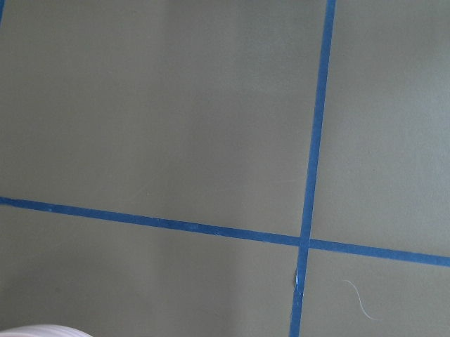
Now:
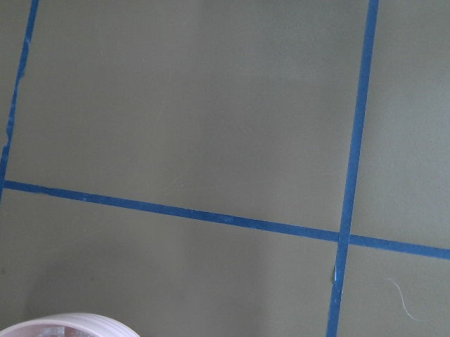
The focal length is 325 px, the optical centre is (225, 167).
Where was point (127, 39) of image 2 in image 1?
[93, 50]
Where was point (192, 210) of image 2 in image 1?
[158, 219]
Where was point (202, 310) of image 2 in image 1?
[169, 317]
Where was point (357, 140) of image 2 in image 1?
[315, 148]
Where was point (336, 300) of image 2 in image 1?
[298, 303]
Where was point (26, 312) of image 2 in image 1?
out of view
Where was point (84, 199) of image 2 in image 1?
[49, 209]
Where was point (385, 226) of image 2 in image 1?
[343, 230]
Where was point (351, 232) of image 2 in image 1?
[311, 237]
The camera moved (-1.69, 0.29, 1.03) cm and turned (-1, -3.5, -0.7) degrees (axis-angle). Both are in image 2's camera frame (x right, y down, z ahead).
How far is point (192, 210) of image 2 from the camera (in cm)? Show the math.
In image 1: (158, 219)
Lens distortion: small
Without the rotation = (158, 219) rotated by (1, 3.5, 0.7) degrees = (178, 212)
Parallax in x = 178 - 192 = -14 px
Pixels from centre = 178 - 225 = -47 px
Depth = (focal length * move right - pixels from centre * move ahead) / parallax = (325 * (-1.69) - (-47) * 1.03) / (-14) = (-549.25 - (-48.41)) / (-14) = -500.84 / (-14) = 35.8 cm
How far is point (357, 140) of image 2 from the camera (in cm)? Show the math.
In image 1: (315, 148)
Lens distortion: small
Without the rotation = (315, 148) rotated by (1, 3.5, 0.7) degrees = (337, 143)
Parallax in x = 337 - 357 = -20 px
Pixels from centre = 337 - 225 = 112 px
Depth = (focal length * move right - pixels from centre * move ahead) / parallax = (325 * (-1.69) - 112 * 1.03) / (-20) = (-549.25 - 115.36) / (-20) = -664.61 / (-20) = 33.2 cm
